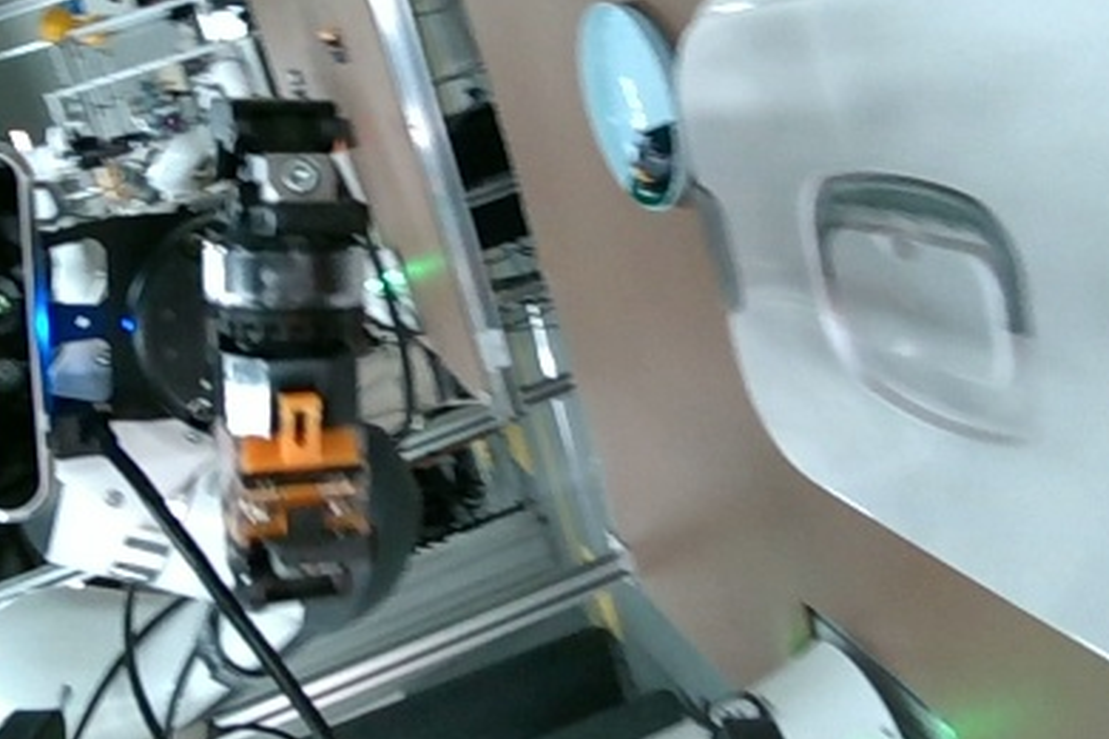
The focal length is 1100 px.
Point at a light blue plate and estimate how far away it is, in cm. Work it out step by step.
Pixel: (624, 52)
Opposite edges: (618, 4), (643, 204)
Apparent size = √((643 - 618)² + (204 - 4)²) = 202 px
Real size ≈ 17.2 cm
Distance from the camera = focal length · real size / apparent size = 1100 · 17.2 / 202 = 93.7 cm
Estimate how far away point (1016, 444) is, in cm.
36.2
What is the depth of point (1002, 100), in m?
0.31
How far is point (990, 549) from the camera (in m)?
0.40
